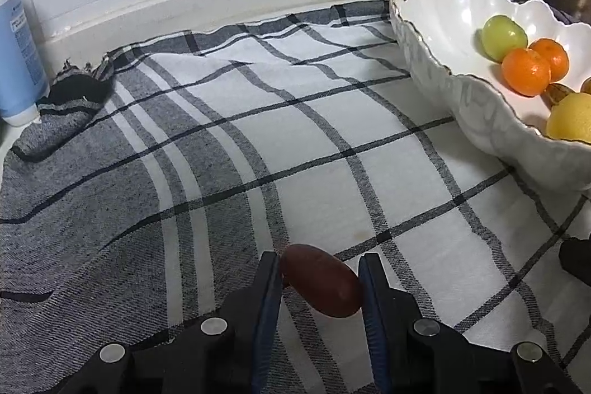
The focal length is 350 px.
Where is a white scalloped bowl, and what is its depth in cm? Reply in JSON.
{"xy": [436, 23], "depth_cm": 28.8}
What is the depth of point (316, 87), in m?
0.257
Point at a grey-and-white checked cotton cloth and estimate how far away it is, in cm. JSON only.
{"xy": [188, 157], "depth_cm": 20.2}
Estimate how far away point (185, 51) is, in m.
0.286
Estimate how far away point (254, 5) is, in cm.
34.4
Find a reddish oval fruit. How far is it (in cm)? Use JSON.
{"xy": [325, 281], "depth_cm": 10.9}
